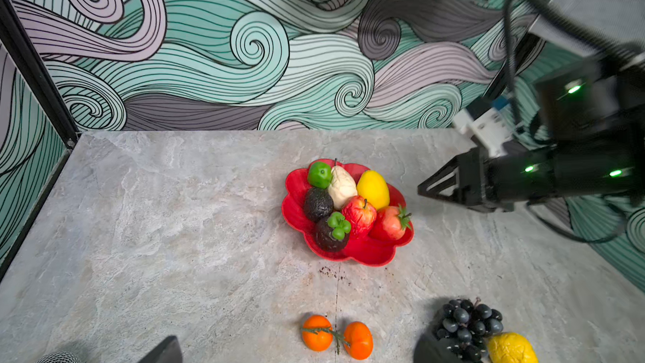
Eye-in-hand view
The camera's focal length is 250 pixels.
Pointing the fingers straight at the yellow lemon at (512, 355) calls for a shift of 30cm right and 24cm down.
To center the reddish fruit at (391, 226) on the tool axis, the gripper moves 17cm right and 14cm down.
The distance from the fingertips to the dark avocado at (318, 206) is 37cm.
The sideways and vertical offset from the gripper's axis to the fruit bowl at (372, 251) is 14cm right and 18cm down.
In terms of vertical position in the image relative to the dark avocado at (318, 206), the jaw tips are further down.
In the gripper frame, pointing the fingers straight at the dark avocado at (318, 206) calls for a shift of 4cm right and 12cm down.
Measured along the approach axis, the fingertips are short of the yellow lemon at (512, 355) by 15cm.
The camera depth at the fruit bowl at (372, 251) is 44cm.
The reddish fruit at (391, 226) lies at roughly 43cm from the camera.
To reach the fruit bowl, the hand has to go right.
